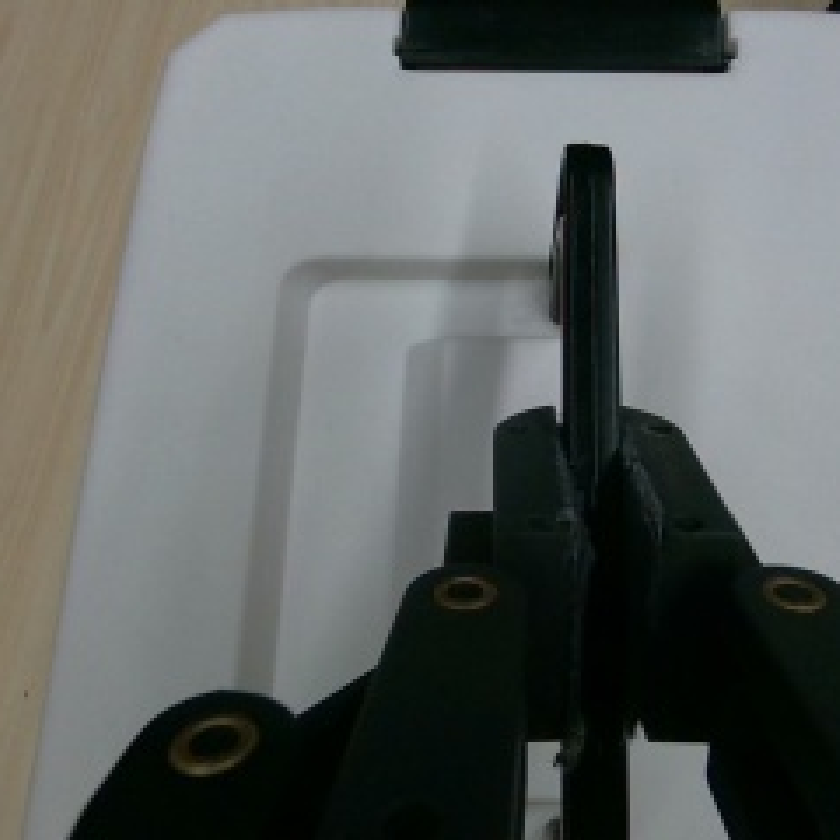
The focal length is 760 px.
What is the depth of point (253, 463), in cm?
12.5
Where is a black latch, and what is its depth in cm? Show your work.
Location: (621, 36)
Edges: (400, 36), (726, 36)
Apparent size = 726 - 400 = 326 px
Actual size: about 6.2 cm
Depth = focal length * actual size / apparent size = 760 * 6.2 / 326 = 14.5 cm
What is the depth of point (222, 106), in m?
0.15
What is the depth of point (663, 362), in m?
0.13
